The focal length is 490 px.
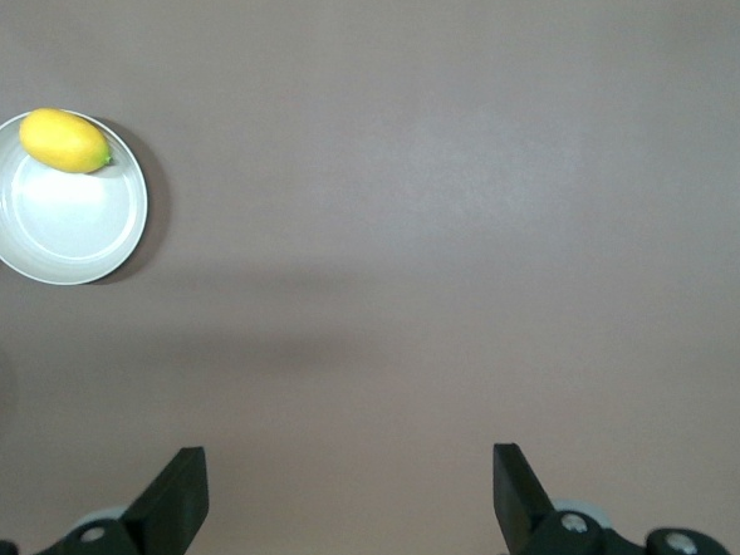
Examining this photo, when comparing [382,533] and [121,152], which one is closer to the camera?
[121,152]

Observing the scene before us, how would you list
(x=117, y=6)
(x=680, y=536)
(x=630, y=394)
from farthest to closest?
(x=630, y=394) > (x=117, y=6) > (x=680, y=536)

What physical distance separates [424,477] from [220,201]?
1.390ft

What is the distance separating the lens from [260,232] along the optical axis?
0.581 m

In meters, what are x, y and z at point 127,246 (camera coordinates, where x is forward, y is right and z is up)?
(0.576, -0.285, 0.036)

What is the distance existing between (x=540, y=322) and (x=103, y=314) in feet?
1.747

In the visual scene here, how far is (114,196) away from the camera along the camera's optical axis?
577 mm

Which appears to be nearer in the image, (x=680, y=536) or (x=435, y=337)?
(x=680, y=536)

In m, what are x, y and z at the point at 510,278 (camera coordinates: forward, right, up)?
(0.581, 0.170, -0.001)

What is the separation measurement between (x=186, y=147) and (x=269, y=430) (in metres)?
0.356

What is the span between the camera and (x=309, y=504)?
24.49 inches

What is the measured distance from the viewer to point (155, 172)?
57.5 cm

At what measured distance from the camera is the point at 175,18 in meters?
0.552

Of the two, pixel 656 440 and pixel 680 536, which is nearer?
pixel 680 536

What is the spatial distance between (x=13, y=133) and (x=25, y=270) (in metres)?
0.155

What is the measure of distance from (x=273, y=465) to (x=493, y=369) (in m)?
0.301

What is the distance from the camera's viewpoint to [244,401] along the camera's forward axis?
60.7 cm

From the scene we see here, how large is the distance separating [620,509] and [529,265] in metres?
0.341

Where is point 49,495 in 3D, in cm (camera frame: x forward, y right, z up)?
(62.7, -40.8, -27.8)

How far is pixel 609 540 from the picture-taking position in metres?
0.100

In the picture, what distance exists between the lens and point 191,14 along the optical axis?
0.551 m

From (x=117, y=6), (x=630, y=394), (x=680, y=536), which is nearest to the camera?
(x=680, y=536)

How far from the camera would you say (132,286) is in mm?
592
